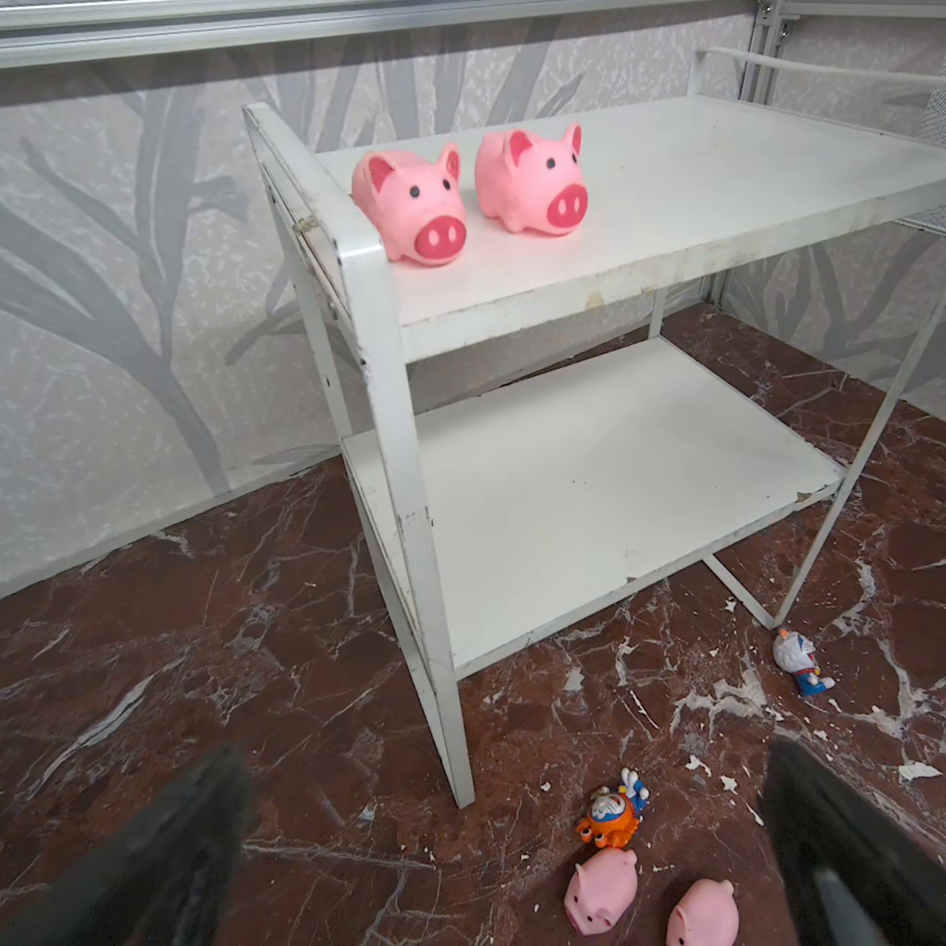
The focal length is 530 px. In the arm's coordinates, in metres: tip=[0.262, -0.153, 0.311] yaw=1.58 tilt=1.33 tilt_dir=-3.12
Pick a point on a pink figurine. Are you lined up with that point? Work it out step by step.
Pink figurine: at (600, 891)
Spot straight below the gripper: below the picture
Gap right in the picture ≈ 0.045 m
Gap up in the picture ≈ 0.050 m
Picture right, in the arm's axes = (cos(yaw), sin(yaw)) = (cos(1.58), sin(1.58)) = (-0.009, 1.000)
Picture up, in the arm's axes = (-sin(yaw), cos(yaw)) = (-1.000, -0.009)
Move = gap right × picture right + gap up × picture up = 0.045 × (-0.009, 1.000) + 0.050 × (-1.000, -0.009) = (-0.050, 0.045) m
Target = tip + move = (0.262, -0.153) + (-0.050, 0.045) = (0.212, -0.108) m
Length of the move = √((-0.050)² + 0.045²) = 0.067 m
Lined up (within 0.02 m)? 0.067 ≥ 0.02, so no
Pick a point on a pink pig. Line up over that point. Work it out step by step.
Pink pig: at (406, 191)
Spot straight below the gripper: below the picture
Gap right in the picture ≈ -0.025 m
Gap up in the picture ≈ 0.133 m
Picture right, in the arm's axes = (cos(yaw), sin(yaw)) = (cos(1.58), sin(1.58)) = (-0.009, 1.000)
Picture up, in the arm's axes = (-sin(yaw), cos(yaw)) = (-1.000, -0.009)
Move = gap right × picture right + gap up × picture up = -0.025 × (-0.009, 1.000) + 0.133 × (-1.000, -0.009) = (-0.133, -0.026) m
Target = tip + move = (0.262, -0.153) + (-0.133, -0.026) = (0.129, -0.179) m
Length of the move = √((-0.133)² + (-0.026)²) = 0.136 m
Lined up already (within 0.02 m)? 0.136 ≥ 0.02, so no
